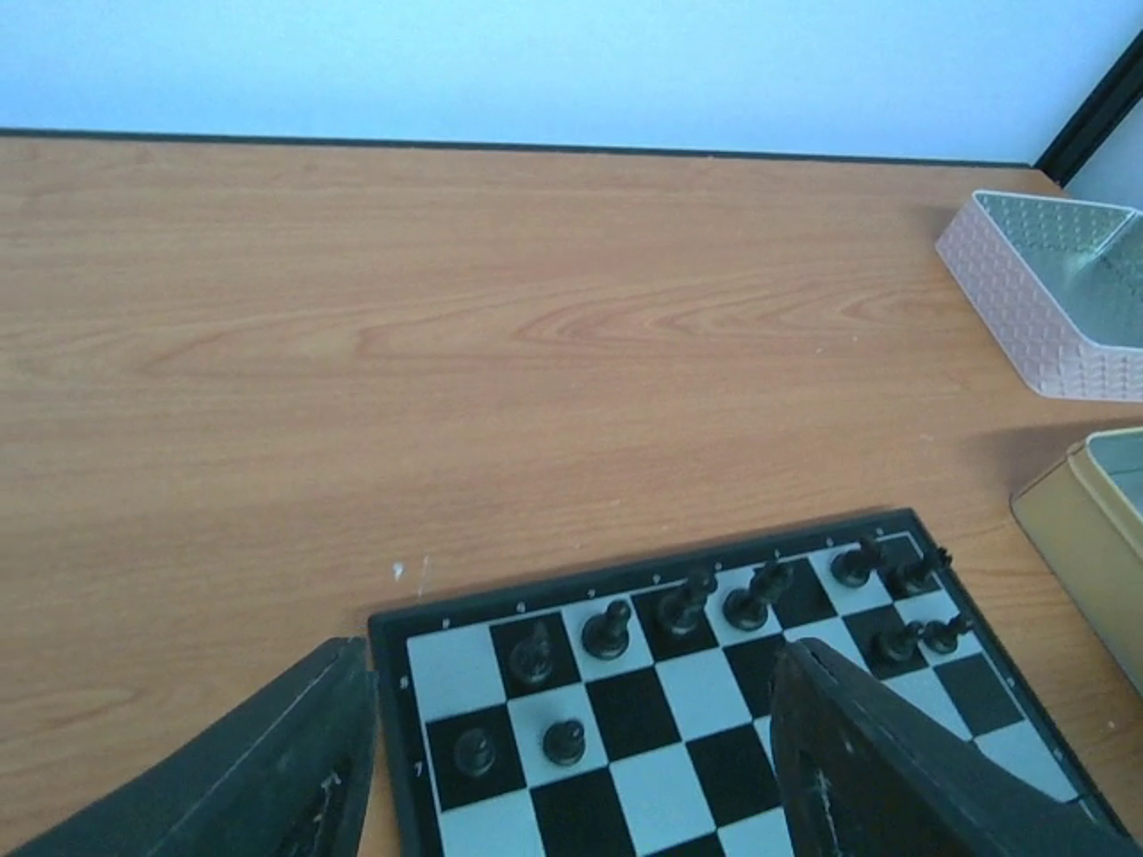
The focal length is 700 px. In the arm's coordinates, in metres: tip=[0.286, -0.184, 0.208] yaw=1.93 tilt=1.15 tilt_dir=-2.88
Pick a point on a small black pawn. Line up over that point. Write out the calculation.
Small black pawn: pixel (604, 638)
Going straight down, the gripper lands: below the picture
Offset right in the picture ~ 0.047 m
Offset up in the picture ~ 0.083 m
Picture right, in the arm's axes = (cos(yaw), sin(yaw)) = (cos(1.93), sin(1.93)) = (-0.352, 0.936)
Picture up, in the arm's axes = (-sin(yaw), cos(yaw)) = (-0.936, -0.352)
Move = offset right * picture right + offset up * picture up = 0.047 * (-0.352, 0.936) + 0.083 * (-0.936, -0.352) = (-0.094, 0.015) m
New position = tip + move = (0.286, -0.184) + (-0.094, 0.015) = (0.192, -0.169) m
Distance to move = sqrt((-0.094)**2 + 0.015**2) = 0.095 m
Lined up before moving (within 0.02 m)? 0.095 >= 0.02, so no
